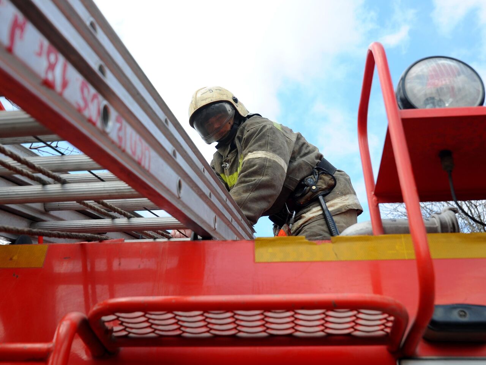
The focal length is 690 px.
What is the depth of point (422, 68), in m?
1.775
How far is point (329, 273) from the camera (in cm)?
175.5
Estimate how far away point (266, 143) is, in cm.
278.1
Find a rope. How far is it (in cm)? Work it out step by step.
Location: (127, 215)
Edges: (97, 200), (169, 237)
Span in the image = √((169 − 97)² + (237 − 200)²) = 81 px
True span ≈ 23.9 cm
Distance from the camera = focal length × true span ÷ span in the image = 690 × 23.9 ÷ 81 = 203.6 cm
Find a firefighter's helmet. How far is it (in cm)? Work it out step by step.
Location: (213, 112)
Edges: (199, 133), (229, 92)
Span in the image = √((229 − 199)² + (133 − 92)²) = 51 px
True span ≈ 23.5 cm
Distance from the camera = focal length × true span ÷ span in the image = 690 × 23.5 ÷ 51 = 317.9 cm
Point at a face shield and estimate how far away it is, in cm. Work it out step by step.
Location: (213, 121)
Edges: (198, 133), (232, 107)
Span in the image = √((232 − 198)² + (133 − 107)²) = 43 px
True span ≈ 19.6 cm
Distance from the camera = focal length × true span ÷ span in the image = 690 × 19.6 ÷ 43 = 314.5 cm
